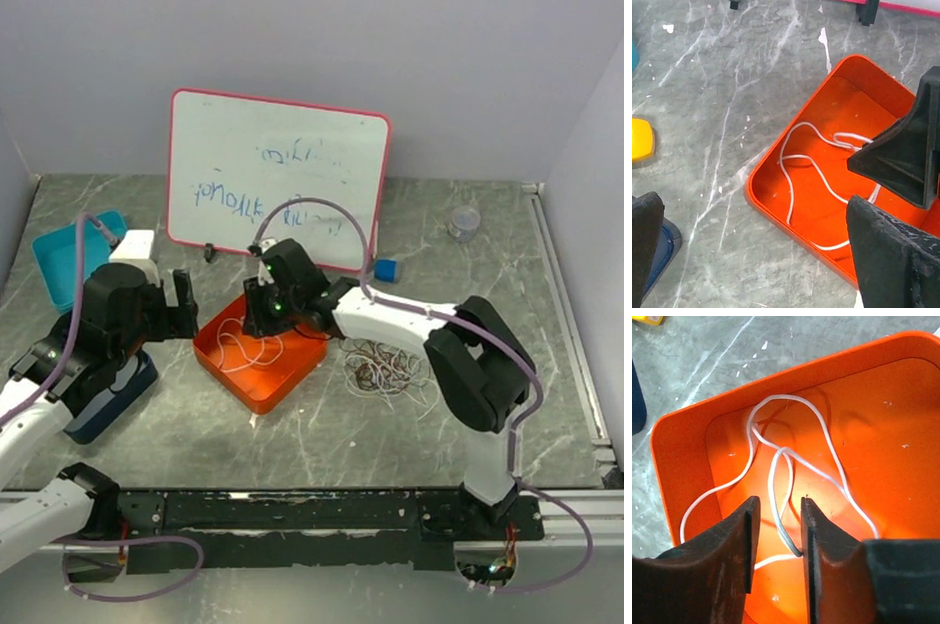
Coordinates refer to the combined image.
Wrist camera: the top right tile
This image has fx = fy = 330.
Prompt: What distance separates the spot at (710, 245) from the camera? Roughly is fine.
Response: ~327 millimetres

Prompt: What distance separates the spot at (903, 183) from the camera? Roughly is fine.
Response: ~256 millimetres

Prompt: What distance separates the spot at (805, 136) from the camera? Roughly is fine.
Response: ~365 millimetres

